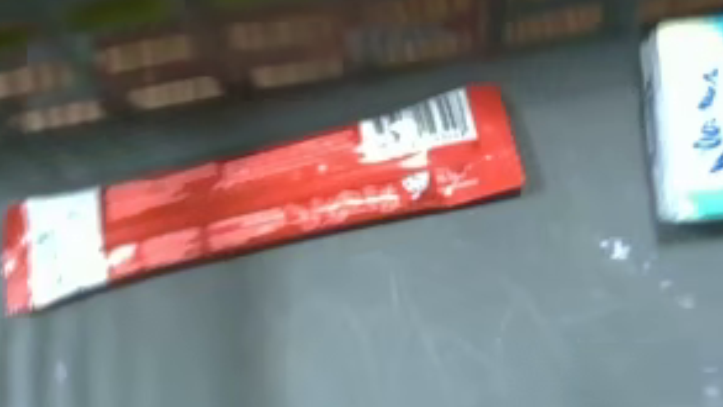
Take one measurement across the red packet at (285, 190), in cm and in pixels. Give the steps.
Physical span ≈ 15.8 cm
Edges: (4, 261), (511, 134)
Span in pixels = sqrt((511 - 4)^2 + (261 - 134)^2) = 523 px
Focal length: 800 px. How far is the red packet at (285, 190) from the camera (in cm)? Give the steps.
Depth = focal length * physical span / span in pixels = 800 * 15.8 / 523 = 24.2 cm
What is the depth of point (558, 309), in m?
0.225
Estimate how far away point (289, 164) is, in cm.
23.8
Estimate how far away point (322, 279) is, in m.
0.237
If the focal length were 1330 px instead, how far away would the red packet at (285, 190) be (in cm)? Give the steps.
Depth = focal length * physical span / span in pixels = 1330 * 15.8 / 523 = 40.2 cm
